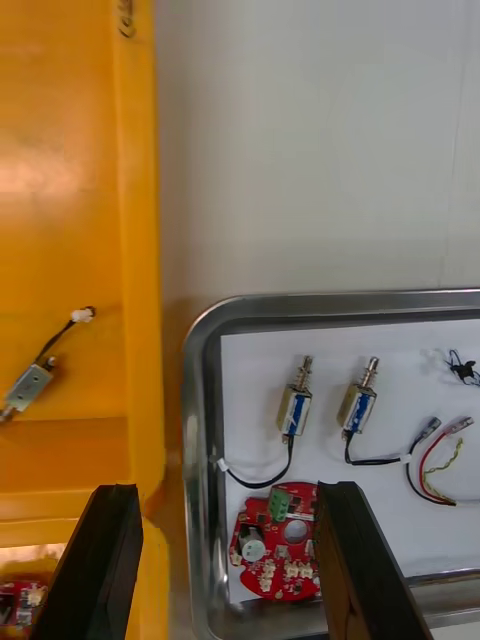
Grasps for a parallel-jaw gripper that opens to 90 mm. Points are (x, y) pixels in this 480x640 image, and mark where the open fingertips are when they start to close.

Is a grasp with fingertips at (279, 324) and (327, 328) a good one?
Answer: No

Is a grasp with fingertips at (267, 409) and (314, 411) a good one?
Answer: Yes

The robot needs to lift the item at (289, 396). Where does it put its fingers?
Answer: [[265, 400], [318, 406]]

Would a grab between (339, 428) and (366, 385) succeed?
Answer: No

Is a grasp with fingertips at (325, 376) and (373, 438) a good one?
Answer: Yes

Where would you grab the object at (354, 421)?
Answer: [[327, 404], [376, 416]]

